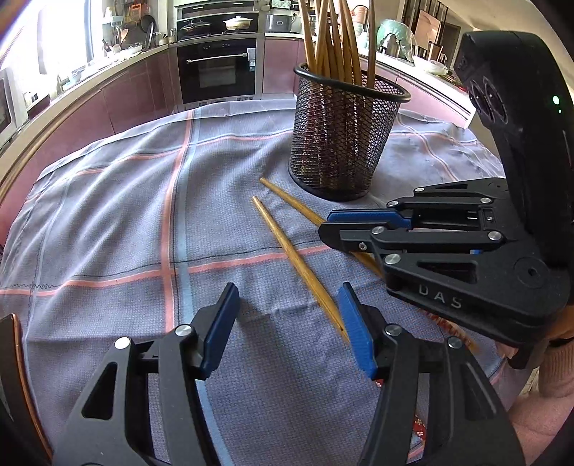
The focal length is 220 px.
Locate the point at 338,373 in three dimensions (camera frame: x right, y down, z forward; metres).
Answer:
(0.027, 0.077, 0.100)

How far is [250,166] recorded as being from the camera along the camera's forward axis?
0.190 metres

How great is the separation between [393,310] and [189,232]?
0.148 meters

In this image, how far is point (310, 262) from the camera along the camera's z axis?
0.141 metres

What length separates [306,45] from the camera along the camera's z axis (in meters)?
0.131

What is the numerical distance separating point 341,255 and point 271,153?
12.1cm

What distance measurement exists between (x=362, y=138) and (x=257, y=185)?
0.300 feet

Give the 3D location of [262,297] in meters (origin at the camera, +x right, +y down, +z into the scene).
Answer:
(-0.015, 0.038, 0.124)

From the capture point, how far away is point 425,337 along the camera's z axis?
0.113m

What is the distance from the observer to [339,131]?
135 millimetres

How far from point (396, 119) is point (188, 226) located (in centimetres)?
35.3

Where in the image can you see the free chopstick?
(294, 258)

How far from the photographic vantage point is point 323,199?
177mm

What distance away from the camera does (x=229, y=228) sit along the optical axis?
152 mm

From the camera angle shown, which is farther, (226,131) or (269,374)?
(226,131)

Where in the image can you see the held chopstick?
[292,201]

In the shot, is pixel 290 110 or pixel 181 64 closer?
pixel 290 110

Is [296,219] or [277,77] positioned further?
[277,77]

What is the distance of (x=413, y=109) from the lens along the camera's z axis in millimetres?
697

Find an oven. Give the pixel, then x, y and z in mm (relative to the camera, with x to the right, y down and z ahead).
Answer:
(219, 68), at (-666, -1560, 1612)
